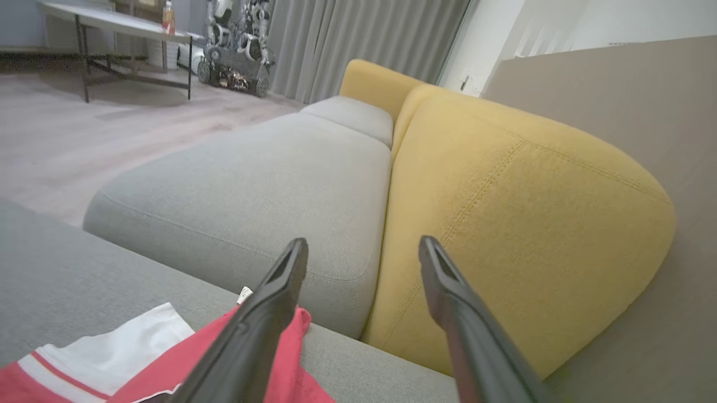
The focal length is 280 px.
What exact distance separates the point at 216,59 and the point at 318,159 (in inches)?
104.82

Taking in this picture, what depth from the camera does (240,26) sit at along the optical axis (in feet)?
9.10

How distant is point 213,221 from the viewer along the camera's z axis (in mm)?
492

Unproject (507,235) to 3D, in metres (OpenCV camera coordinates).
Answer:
(0.183, 0.014, 0.340)

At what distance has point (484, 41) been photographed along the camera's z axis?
5.623 feet

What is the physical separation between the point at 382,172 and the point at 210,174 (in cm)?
60.9

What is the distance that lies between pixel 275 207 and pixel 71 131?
4.573 feet

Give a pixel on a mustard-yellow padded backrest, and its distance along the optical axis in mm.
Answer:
(504, 224), 337 mm

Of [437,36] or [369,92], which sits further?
[437,36]

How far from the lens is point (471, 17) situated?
2.37 m

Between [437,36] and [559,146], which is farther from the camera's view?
[437,36]

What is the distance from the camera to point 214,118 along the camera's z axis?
196.1cm

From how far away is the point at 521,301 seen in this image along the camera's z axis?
0.37m

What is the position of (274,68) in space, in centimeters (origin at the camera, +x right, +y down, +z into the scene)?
(-98.5, -182.4, 318.7)

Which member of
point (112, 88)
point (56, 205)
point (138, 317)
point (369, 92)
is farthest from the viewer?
point (369, 92)

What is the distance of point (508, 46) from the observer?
1319mm

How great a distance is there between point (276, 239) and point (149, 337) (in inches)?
10.15

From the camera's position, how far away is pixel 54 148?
107.8cm
